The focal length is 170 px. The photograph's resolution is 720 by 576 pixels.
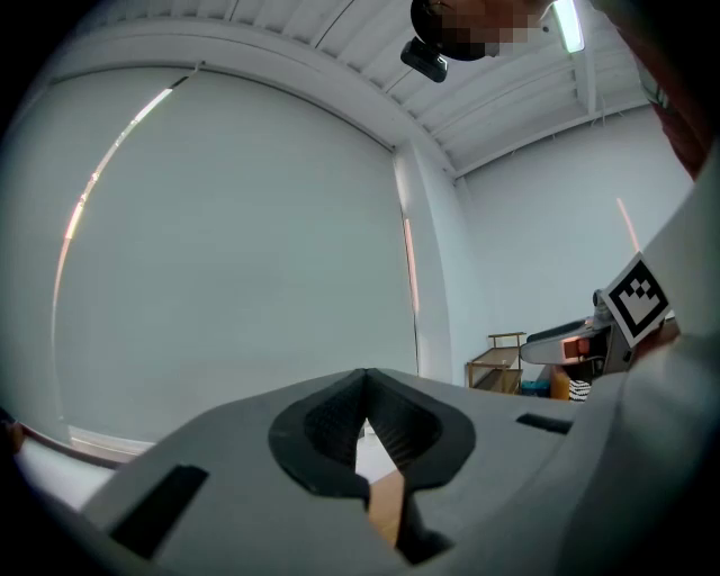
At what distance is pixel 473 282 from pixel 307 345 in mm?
1487

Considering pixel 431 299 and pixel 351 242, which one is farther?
pixel 431 299

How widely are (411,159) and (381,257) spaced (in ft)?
3.307

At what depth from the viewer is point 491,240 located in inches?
63.72

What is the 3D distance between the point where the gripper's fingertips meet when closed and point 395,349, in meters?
0.897

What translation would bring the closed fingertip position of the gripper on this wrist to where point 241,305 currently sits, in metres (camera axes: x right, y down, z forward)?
(-0.413, 0.012, 0.396)

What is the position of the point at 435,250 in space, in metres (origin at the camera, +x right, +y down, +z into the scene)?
(0.493, -0.236, 1.054)

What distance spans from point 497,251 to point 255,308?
218.4cm

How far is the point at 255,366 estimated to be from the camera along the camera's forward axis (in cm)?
49.5

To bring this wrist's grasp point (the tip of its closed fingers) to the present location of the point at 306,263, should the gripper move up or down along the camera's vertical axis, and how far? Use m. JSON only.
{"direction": "up", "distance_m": 0.147}

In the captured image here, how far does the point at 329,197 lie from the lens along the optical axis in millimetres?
825

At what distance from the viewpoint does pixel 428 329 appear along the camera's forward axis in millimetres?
1051

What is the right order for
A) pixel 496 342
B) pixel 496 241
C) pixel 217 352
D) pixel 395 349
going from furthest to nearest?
pixel 496 241 → pixel 496 342 → pixel 395 349 → pixel 217 352

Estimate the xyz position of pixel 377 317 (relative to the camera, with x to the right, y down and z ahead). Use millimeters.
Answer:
(87, 169, 888)

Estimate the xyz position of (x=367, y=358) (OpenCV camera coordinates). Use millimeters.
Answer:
(31, 355, 796)

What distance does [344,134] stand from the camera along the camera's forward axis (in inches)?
40.21

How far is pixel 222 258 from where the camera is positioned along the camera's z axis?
48.6 centimetres

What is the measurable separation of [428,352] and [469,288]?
70.2 centimetres

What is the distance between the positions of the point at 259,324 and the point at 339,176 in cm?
89.7

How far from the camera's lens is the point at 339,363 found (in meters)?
0.695

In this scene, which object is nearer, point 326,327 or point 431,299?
point 326,327

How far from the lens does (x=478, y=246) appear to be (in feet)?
5.644

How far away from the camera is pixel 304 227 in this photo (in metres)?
0.710

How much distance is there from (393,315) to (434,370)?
46.7 centimetres

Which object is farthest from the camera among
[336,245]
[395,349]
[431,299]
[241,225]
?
[431,299]

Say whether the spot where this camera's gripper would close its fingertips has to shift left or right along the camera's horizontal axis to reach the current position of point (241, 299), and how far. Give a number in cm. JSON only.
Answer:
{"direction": "left", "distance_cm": 41.5}
